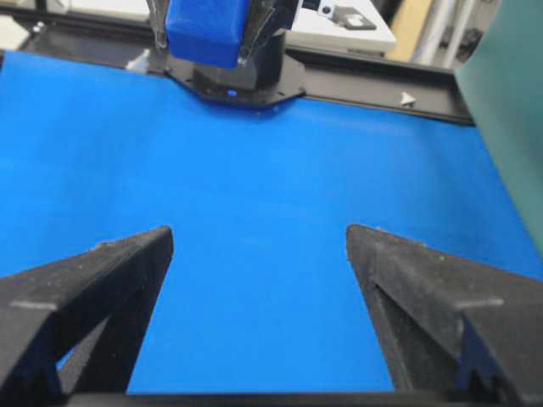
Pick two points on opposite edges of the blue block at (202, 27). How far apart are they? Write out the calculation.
Physical size ≈ 3.9 cm
Opposite edges: (166, 20), (242, 35)
Size in the image = √((242 - 166)² + (35 - 20)²) = 77 px
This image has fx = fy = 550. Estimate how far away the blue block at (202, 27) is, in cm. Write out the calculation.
Depth = focal length · physical size / size in the image = 550 · 3.9 / 77 = 27.9 cm
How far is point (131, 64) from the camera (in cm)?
77.2
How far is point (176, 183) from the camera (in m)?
0.592
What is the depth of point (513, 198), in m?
0.676
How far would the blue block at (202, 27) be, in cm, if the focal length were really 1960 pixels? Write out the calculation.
Depth = focal length · physical size / size in the image = 1960 · 3.9 / 77 = 99.3 cm
